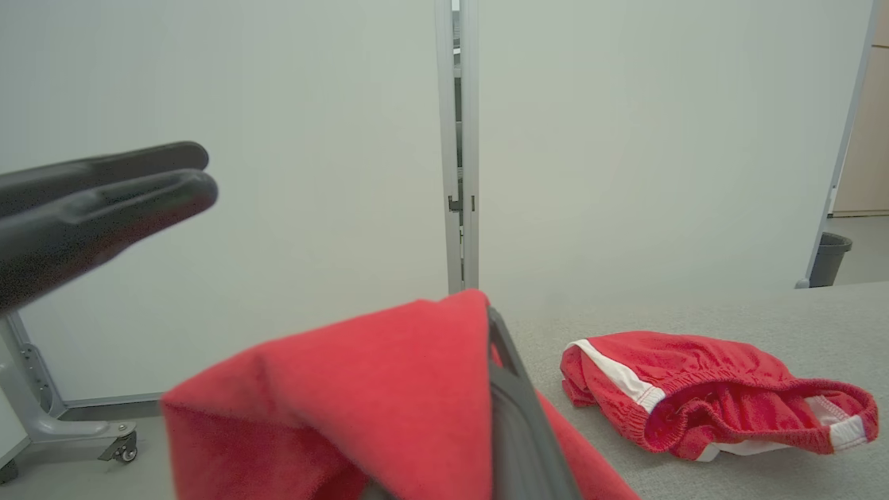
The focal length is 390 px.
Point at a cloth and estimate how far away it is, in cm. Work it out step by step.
Pixel: (699, 396)
Edge pixels: (712, 459), (726, 341)
Apparent size = sqrt((726 - 712)^2 + (459 - 341)^2) = 119 px
Real size: about 10.4 cm
Distance = focal length * real size / apparent size = 390 * 10.4 / 119 = 34.1 cm
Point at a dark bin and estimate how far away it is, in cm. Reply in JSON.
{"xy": [836, 245], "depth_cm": 112.2}
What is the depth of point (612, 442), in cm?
34.7
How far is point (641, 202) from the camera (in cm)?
93.2
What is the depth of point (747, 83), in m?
0.87
